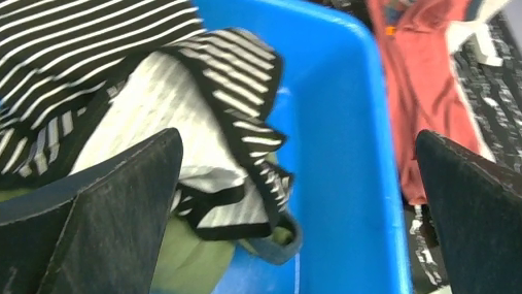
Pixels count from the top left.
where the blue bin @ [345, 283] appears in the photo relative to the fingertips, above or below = below
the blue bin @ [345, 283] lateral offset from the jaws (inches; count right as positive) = 1.4
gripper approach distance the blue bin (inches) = 0.6
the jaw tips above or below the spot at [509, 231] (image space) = above
